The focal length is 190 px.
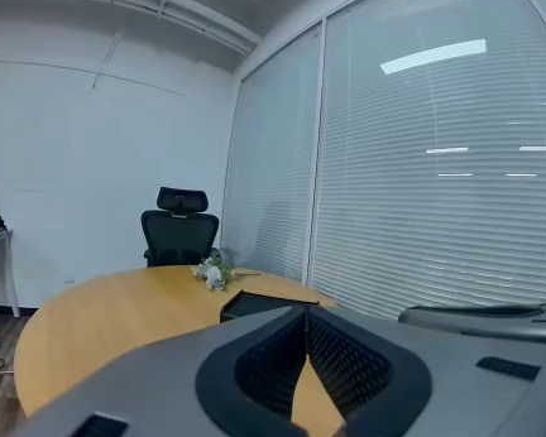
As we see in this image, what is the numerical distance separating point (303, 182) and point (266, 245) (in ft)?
1.663

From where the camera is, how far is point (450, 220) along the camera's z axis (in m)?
0.450

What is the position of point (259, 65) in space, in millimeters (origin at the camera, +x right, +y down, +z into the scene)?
(-178, -1447, 1532)

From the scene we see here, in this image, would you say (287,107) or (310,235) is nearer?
(310,235)

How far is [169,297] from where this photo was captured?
627mm

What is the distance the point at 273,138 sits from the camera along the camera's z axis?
1279 millimetres

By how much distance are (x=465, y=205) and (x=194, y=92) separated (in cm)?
233.3

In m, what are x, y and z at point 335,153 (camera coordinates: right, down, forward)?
(0.293, -0.315, 0.848)

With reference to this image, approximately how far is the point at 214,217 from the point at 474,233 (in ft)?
4.668

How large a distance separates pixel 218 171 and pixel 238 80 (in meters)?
1.077

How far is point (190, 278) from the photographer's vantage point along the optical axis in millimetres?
832

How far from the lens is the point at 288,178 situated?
3.662 ft

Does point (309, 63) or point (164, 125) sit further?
point (164, 125)

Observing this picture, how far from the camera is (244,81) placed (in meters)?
1.811

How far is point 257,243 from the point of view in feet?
4.479

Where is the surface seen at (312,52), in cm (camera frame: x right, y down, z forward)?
(22.0, -111.3, 100.8)

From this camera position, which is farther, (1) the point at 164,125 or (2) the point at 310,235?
(1) the point at 164,125

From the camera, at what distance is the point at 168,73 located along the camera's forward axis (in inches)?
62.69

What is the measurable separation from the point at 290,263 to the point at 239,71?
217.1cm

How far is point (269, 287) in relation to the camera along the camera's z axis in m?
0.817

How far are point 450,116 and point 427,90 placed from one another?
0.151m

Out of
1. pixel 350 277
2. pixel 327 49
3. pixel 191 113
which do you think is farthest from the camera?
pixel 191 113

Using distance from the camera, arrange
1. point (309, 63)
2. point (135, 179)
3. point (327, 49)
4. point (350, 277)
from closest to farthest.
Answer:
point (350, 277)
point (327, 49)
point (309, 63)
point (135, 179)
